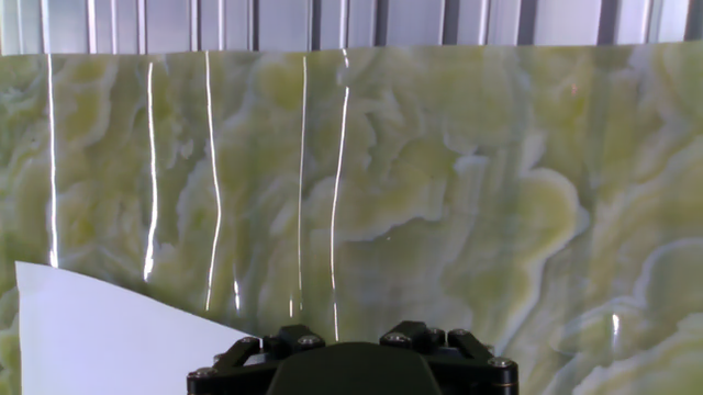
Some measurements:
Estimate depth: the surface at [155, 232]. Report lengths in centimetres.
It's 34.0 cm away.

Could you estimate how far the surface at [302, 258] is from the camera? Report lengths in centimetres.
It's roughly 31.2 cm from the lens.

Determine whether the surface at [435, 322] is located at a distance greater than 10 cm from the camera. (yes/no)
yes

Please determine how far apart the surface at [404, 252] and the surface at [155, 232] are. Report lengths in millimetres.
roughly 173 mm

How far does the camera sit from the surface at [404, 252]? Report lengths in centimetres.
Roughly 29.4 cm.

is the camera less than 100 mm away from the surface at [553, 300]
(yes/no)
no

